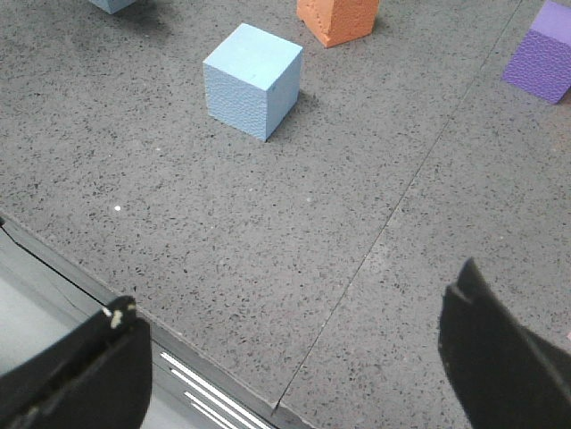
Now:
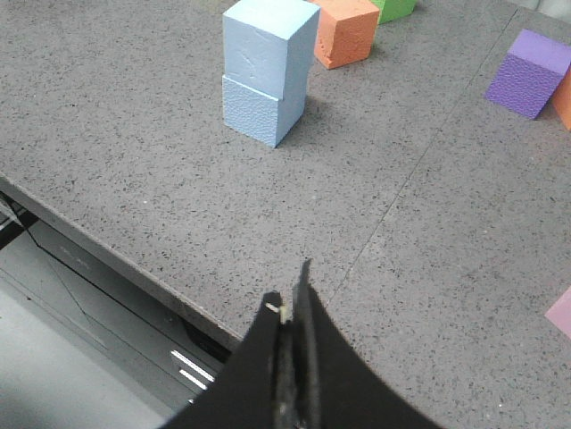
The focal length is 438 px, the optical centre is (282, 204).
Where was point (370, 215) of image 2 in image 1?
[372, 220]
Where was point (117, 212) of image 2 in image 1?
[85, 221]
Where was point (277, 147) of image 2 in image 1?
[267, 140]
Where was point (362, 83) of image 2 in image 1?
[364, 64]
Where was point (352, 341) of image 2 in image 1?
[351, 371]
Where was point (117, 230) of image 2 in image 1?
[85, 242]
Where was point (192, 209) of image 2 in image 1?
[170, 216]
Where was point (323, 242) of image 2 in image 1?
[318, 253]
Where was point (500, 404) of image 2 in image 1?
out of view
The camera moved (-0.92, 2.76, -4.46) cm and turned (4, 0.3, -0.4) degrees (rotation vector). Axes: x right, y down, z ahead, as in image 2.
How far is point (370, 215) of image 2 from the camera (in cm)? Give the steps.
Match in image 1: (372, 220)
Lens distortion: small
Corrected for the turn = (372, 220) rotated by (-4, -0.3, 0.4) degrees = (370, 251)
Disparity in y = 251 - 215 = 36 px
Pixels from centre = 251 - 204 = 47 px
Depth = (focal length * move down - pixels from centre * move ahead) / disparity = (438 * 2.76 - 47 * (-4.46)) / 36 = (1208.88 - (-209.62)) / 36 = 1418.5 / 36 = 39.4 cm
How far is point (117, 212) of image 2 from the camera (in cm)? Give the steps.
Match in image 1: (85, 221)
Lens distortion: small
Corrected for the turn = (85, 221) rotated by (-4, -0.3, 0.4) degrees = (81, 250)
Disparity in y = 250 - 212 = 38 px
Pixels from centre = 250 - 204 = 46 px
Depth = (focal length * move down - pixels from centre * move ahead) / disparity = (438 * 2.76 - 46 * (-4.46)) / 38 = (1208.88 - (-205.16)) / 38 = 1414.04 / 38 = 37.2 cm
